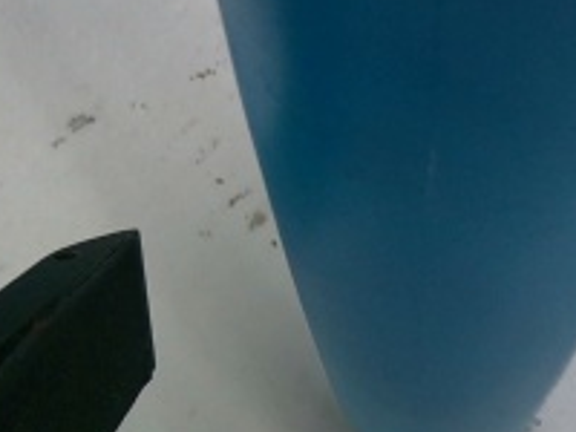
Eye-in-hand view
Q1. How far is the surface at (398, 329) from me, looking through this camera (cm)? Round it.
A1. The surface at (398, 329) sits about 7 cm away.

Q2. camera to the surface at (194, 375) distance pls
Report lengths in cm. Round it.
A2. That's 17 cm.

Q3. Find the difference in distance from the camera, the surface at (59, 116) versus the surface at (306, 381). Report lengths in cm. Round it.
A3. 6 cm behind.

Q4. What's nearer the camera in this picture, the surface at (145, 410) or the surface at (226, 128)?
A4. It looks like the surface at (145, 410) is nearer.

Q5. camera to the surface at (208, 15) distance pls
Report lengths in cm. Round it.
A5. It's 24 cm away.

